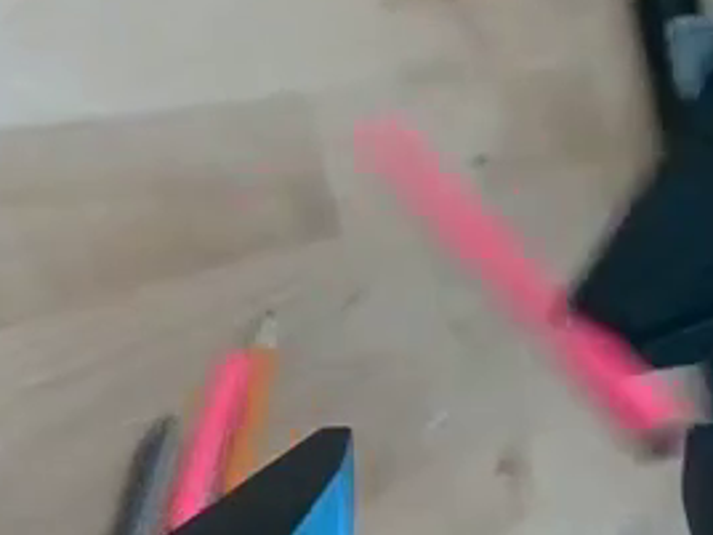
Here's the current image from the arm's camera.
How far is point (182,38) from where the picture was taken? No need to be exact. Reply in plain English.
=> It's about 0.27m away.
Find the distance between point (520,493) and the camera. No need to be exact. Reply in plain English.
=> 0.36m from the camera.
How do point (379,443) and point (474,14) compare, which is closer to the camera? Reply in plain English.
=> The nearer one is point (379,443).
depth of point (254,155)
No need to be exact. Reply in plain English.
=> Maybe 0.28m.
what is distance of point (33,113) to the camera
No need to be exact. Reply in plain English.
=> I'd estimate 0.23m.
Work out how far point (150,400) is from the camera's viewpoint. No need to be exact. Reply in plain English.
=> It's 0.24m away.
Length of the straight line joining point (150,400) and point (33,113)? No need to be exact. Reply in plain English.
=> Close to 0.08m.
